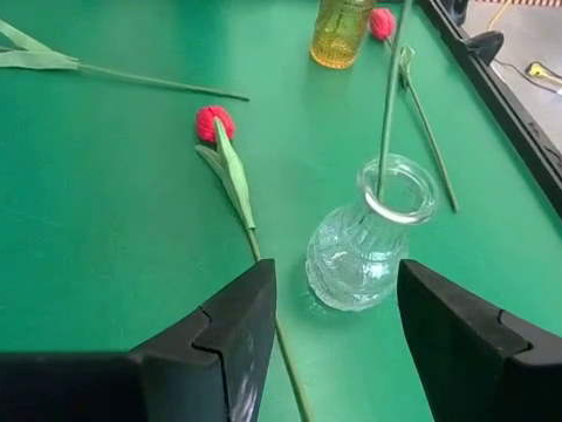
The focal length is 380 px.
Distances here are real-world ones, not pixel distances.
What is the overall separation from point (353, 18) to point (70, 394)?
0.482 metres

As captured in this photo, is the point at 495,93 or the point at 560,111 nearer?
the point at 495,93

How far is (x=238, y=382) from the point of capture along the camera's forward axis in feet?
0.219

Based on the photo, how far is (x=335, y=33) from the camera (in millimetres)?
456

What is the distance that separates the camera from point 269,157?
15.36 inches

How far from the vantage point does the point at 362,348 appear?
0.959 feet

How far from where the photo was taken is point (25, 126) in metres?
0.370

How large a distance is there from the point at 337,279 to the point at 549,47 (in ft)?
9.684

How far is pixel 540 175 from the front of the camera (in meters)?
0.423

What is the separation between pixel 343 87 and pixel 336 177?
0.149 m

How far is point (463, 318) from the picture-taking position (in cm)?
6.9

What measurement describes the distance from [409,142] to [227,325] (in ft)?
1.345

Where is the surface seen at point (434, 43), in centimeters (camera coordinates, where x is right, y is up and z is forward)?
(23.5, 25.4, 56.2)

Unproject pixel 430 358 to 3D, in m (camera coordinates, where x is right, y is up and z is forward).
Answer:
(0.033, -0.033, 0.082)

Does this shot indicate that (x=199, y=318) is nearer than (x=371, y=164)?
Yes

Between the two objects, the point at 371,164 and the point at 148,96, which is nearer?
the point at 371,164

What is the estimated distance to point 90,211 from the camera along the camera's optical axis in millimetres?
329

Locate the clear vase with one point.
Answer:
[371,240]
